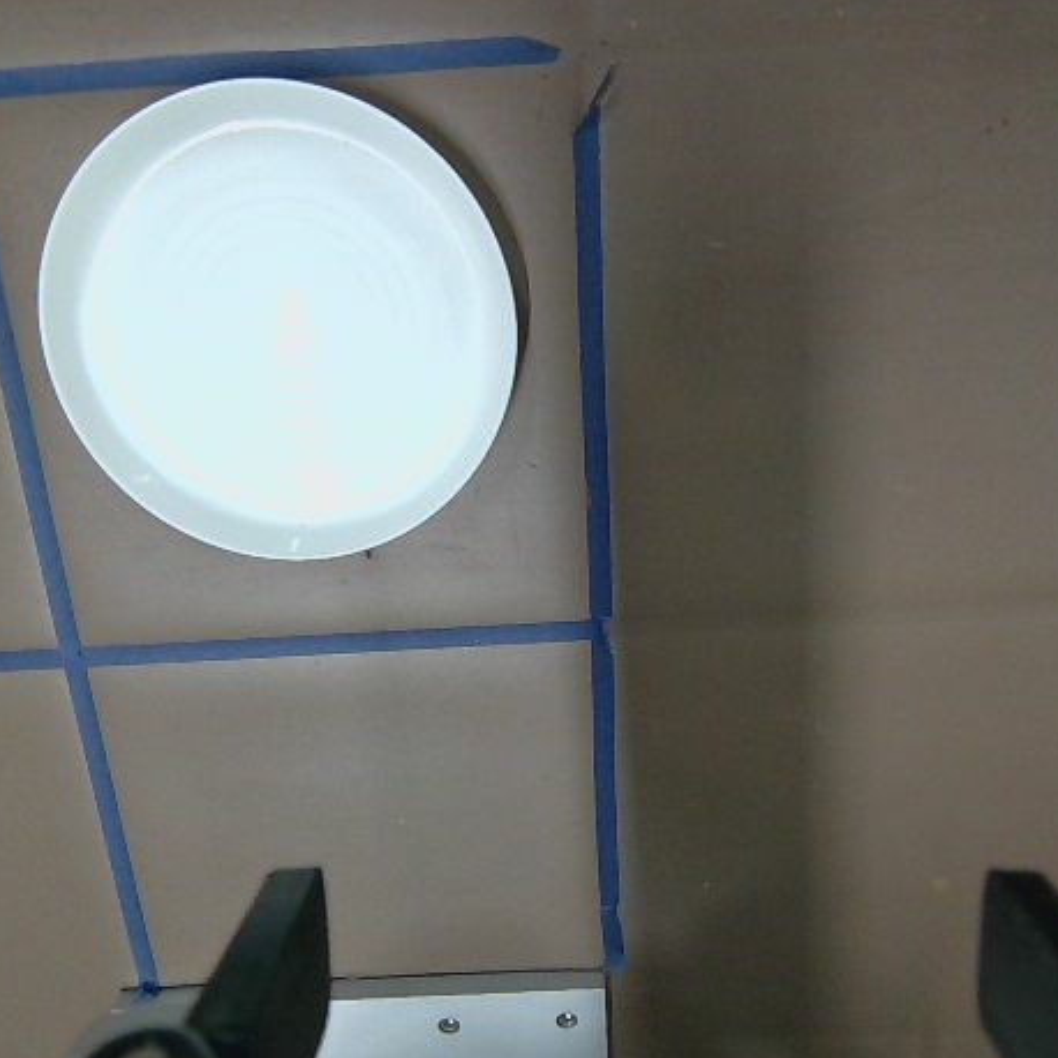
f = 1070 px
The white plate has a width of 18.6 centimetres.
